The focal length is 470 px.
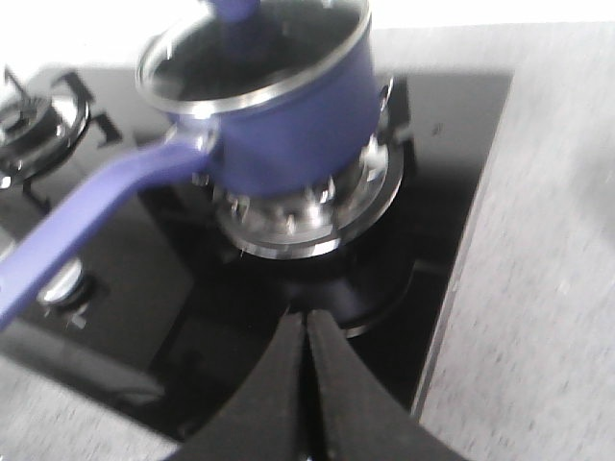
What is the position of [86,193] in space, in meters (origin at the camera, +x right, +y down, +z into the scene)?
(-0.117, -0.014, 0.247)

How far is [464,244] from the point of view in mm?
351

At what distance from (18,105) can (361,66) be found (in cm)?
53.7

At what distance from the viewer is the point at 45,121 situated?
2.018 ft

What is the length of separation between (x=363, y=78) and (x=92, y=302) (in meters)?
0.296

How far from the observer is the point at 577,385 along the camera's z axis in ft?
0.886

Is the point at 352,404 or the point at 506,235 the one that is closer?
the point at 352,404

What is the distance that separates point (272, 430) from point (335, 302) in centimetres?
28.2

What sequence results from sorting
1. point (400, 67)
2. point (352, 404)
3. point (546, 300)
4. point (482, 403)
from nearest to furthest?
1. point (352, 404)
2. point (482, 403)
3. point (546, 300)
4. point (400, 67)

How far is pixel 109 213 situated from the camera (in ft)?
0.816

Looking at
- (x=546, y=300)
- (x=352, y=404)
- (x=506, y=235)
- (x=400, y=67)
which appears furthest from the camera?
(x=400, y=67)

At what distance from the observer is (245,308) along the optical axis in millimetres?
363

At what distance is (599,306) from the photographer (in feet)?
0.969

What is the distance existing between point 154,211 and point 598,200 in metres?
0.386

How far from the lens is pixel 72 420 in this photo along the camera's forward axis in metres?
0.341

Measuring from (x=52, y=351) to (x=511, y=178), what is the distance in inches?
15.65

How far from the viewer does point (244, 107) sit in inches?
10.92

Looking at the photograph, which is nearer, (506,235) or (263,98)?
(263,98)

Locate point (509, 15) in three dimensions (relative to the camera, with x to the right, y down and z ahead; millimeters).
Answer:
(220, -227, 525)

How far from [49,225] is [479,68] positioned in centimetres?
41.5

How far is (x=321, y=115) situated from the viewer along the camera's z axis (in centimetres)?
30.3

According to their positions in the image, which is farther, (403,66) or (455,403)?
(403,66)

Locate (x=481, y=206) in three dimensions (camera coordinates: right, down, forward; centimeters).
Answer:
(13.4, -1.1, 37.0)
